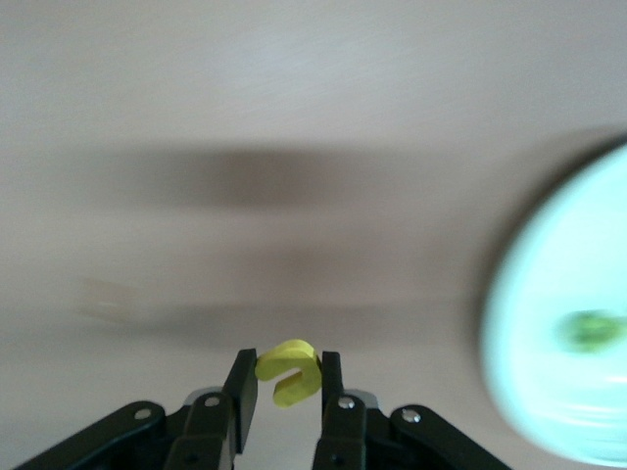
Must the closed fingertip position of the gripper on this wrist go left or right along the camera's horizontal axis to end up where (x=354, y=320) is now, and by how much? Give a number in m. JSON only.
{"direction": "right", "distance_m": 0.033}

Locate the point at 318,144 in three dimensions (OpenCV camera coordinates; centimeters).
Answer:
(0.1, -4.6, 19.1)

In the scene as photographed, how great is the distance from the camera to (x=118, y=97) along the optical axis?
18.0cm

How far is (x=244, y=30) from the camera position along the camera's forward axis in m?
0.175

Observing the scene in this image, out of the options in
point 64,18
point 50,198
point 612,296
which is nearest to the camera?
point 64,18

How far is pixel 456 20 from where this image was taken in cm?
17.7

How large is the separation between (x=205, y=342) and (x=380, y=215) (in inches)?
4.86

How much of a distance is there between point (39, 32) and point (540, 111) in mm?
242

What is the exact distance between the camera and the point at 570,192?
0.613 feet

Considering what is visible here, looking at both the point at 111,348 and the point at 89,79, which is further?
the point at 111,348

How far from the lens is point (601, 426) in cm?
23.3

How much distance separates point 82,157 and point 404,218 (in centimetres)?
16.7

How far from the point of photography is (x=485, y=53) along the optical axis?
0.596 feet

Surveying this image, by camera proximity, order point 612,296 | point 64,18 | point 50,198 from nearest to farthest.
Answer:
point 64,18, point 50,198, point 612,296

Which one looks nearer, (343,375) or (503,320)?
(503,320)

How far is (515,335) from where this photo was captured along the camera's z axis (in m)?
0.216

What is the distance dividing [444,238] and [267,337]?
0.114 metres

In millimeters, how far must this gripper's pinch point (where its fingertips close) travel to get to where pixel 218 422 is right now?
59

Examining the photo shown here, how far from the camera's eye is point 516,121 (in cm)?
19.1

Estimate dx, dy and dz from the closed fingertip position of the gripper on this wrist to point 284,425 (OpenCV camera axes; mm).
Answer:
(-9, 60, 74)

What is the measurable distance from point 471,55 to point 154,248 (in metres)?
0.188

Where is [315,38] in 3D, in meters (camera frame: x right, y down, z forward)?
(0.000, -0.093, 0.177)

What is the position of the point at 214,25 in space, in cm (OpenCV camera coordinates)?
(-4.7, -9.7, 17.4)

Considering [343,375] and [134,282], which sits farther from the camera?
[343,375]

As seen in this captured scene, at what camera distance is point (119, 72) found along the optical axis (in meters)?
0.177

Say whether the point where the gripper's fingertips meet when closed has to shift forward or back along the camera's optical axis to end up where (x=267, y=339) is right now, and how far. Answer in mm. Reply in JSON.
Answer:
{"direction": "forward", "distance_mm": 57}

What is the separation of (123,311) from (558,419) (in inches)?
10.49
